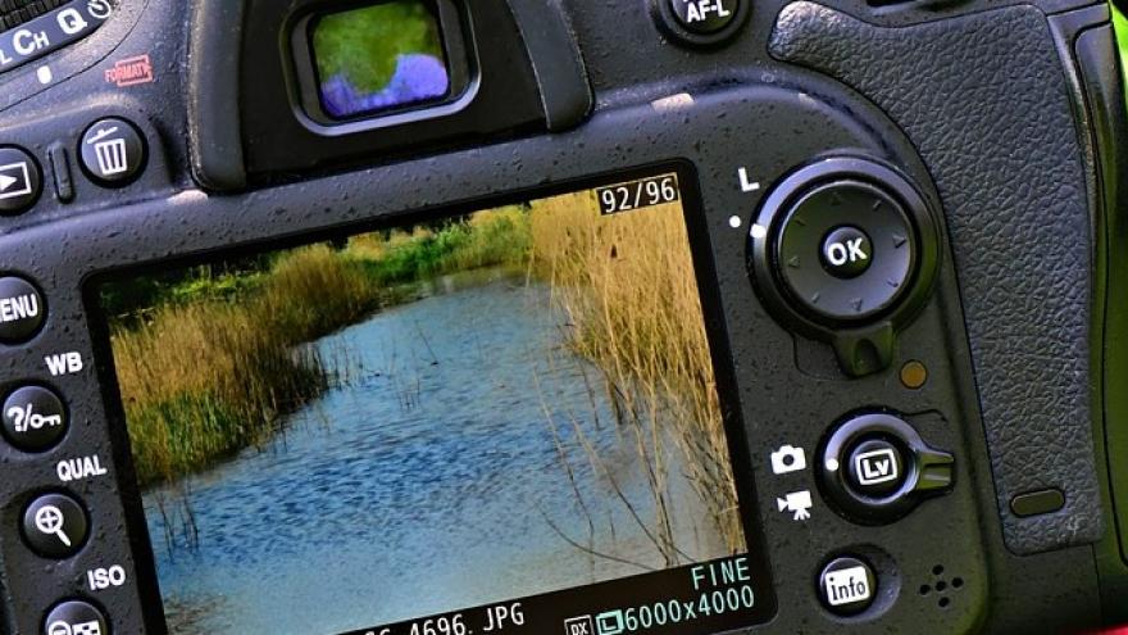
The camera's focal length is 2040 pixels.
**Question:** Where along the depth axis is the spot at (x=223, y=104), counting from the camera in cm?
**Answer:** 21.9 centimeters

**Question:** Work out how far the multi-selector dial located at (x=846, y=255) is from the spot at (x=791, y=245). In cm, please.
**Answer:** 0.6 centimeters

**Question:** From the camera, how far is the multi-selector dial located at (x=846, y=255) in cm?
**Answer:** 22.2 centimeters

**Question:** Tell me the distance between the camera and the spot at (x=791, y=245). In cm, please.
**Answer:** 22.3 centimeters

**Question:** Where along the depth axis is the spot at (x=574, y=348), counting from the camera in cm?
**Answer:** 22.2 centimeters

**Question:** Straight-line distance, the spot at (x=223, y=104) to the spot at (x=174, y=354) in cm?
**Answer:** 2.8 centimeters

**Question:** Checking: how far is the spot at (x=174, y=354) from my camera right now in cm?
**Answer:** 22.1 centimeters

